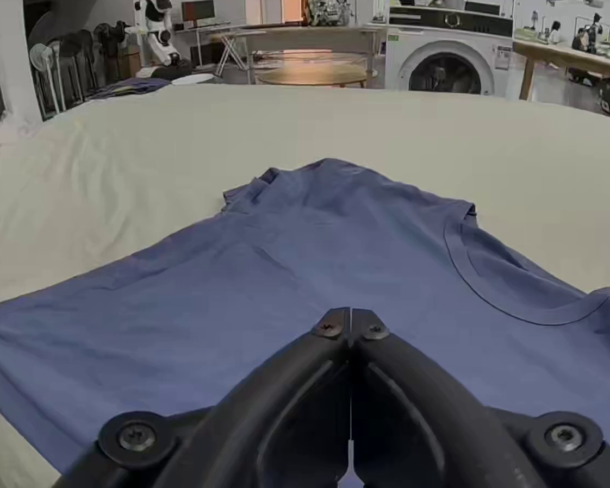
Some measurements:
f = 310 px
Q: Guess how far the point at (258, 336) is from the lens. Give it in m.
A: Approximately 0.254 m.
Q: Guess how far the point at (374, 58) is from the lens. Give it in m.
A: Approximately 1.384 m.
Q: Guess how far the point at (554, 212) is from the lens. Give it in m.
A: Approximately 0.321 m.
